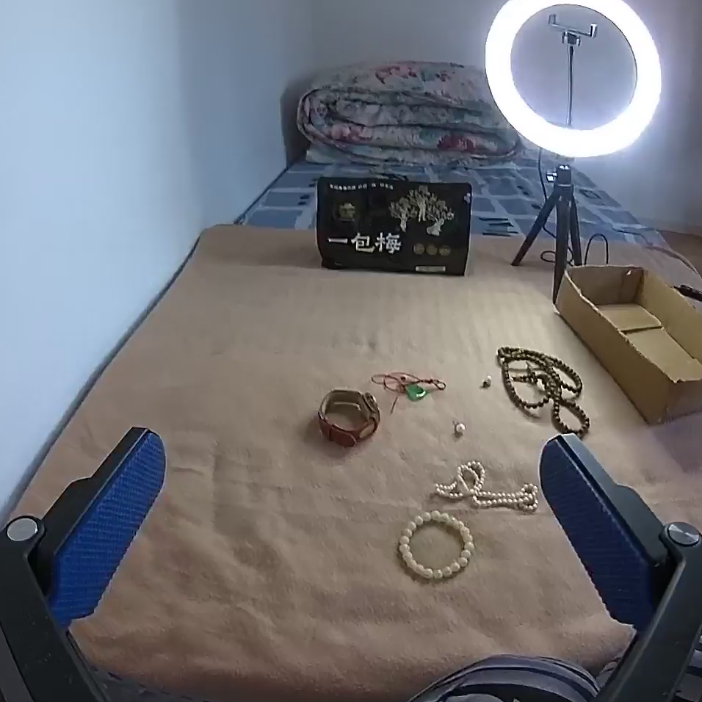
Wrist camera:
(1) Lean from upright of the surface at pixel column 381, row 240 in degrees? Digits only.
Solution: 14
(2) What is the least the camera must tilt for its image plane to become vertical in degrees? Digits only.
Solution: 39
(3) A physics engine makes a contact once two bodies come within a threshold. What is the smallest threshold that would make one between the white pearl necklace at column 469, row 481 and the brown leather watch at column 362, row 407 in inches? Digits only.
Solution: 3.1
